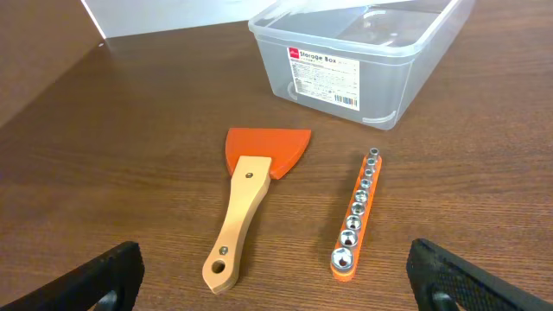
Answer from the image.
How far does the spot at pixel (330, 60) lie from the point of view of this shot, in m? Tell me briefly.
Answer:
0.263m, roughly.
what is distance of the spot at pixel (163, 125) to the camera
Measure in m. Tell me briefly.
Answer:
It's roughly 0.376m from the lens.
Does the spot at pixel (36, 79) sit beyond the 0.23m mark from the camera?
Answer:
yes
